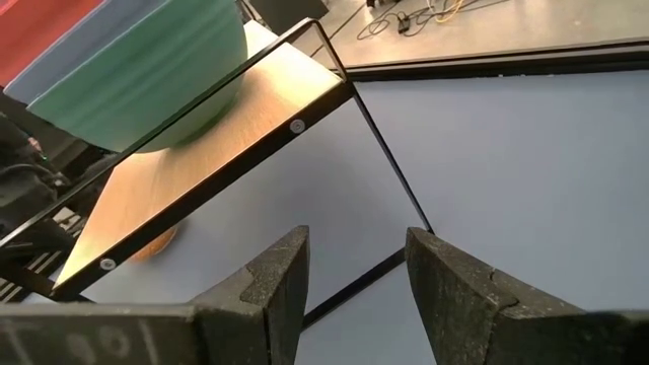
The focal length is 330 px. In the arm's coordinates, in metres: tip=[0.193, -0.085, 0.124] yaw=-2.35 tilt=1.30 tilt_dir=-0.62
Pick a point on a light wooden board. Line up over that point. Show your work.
Light wooden board: pixel (287, 81)
Spot straight below the gripper: below the image
Gap right in the image ≈ -0.037 m
Gap up in the image ≈ 0.147 m
Image right, in the arm's axes = (cos(yaw), sin(yaw)) = (cos(-2.35), sin(-2.35)) = (-0.703, -0.711)
Image up, in the arm's axes = (-sin(yaw), cos(yaw)) = (0.711, -0.703)
Move = gap right × image right + gap up × image up = -0.037 × (-0.703, -0.711) + 0.147 × (0.711, -0.703) = (0.131, -0.077) m
Target = tip + move = (0.193, -0.085) + (0.131, -0.077) = (0.324, -0.162) m
Distance to move = √(0.131² + (-0.077)²) = 0.152 m
Already lined up (within 0.02 m)? 0.152 ≥ 0.02, so no
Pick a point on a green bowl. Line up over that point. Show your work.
Green bowl: pixel (160, 64)
Spot straight below the gripper: below the image
Gap right in the image ≈ -0.081 m
Gap up in the image ≈ 0.107 m
Image right, in the arm's axes = (cos(yaw), sin(yaw)) = (cos(-2.35), sin(-2.35)) = (-0.703, -0.711)
Image up, in the arm's axes = (-sin(yaw), cos(yaw)) = (0.711, -0.703)
Move = gap right × image right + gap up × image up = -0.081 × (-0.703, -0.711) + 0.107 × (0.711, -0.703) = (0.133, -0.018) m
Target = tip + move = (0.193, -0.085) + (0.133, -0.018) = (0.326, -0.103) m
Distance to move = √(0.133² + (-0.018)²) = 0.134 m
Already lined up (within 0.02 m)? 0.134 ≥ 0.02, so no
